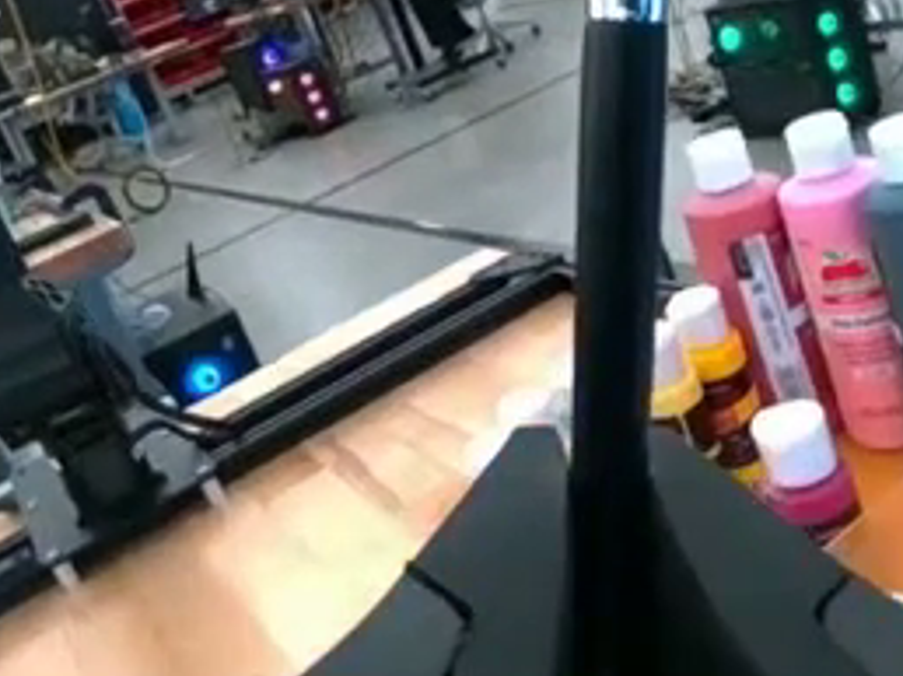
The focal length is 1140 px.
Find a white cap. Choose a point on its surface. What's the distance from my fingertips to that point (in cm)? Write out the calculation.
Where the fingertips would meet: at (604, 481), depth ≈ 10.9 cm
White cap: at (792, 436), depth ≈ 40.9 cm
Forward = object depth - fingertip depth = 40.9 - 10.9 = 30.0 cm
Right of the fingertips ≈ 9.7 cm
Down from the fingertips ≈ 3.5 cm
Total distance = sqrt(forward^2 + right^2 + down^2) = sqrt(30.0^2 + 9.7^2 + 3.5^2) = 31.7 cm
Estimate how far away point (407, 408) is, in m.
0.809
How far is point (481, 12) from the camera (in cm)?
569.1
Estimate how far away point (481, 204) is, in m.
4.330
